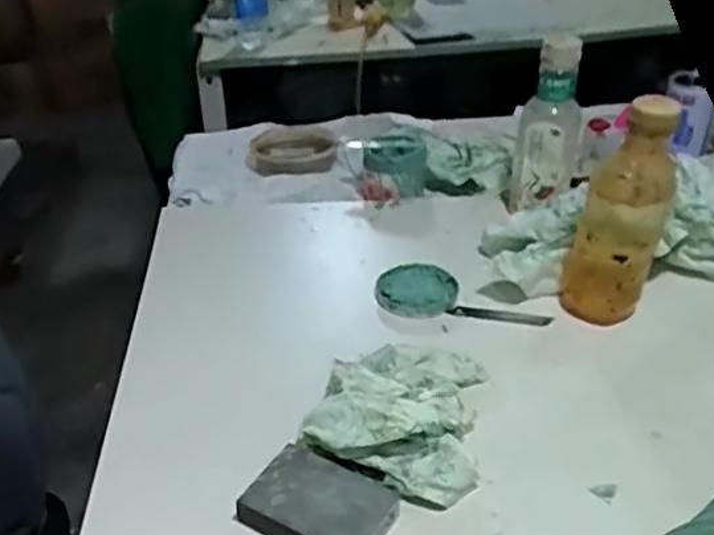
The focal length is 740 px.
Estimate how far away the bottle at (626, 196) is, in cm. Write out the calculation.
Edge pixels: (661, 95), (590, 323)
True size ≈ 21.6 cm
Size in the image = √((661 − 590)² + (323 − 95)²) = 239 px
Depth = focal length × true size / size in the image = 740 × 21.6 / 239 = 66.9 cm
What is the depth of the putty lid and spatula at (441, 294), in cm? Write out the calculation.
Edge pixels: (380, 306), (554, 319)
True size ≈ 17.9 cm
Size in the image = √((554 − 380)² + (319 − 306)²) = 174 px
Depth = focal length × true size / size in the image = 740 × 17.9 / 174 = 76.1 cm
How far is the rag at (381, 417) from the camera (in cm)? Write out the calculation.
Edge pixels: (301, 425), (473, 424)
True size ≈ 14.1 cm
Size in the image = √((473 − 301)² + (425 − 424)²) = 172 px
Depth = focal length × true size / size in the image = 740 × 14.1 / 172 = 60.7 cm
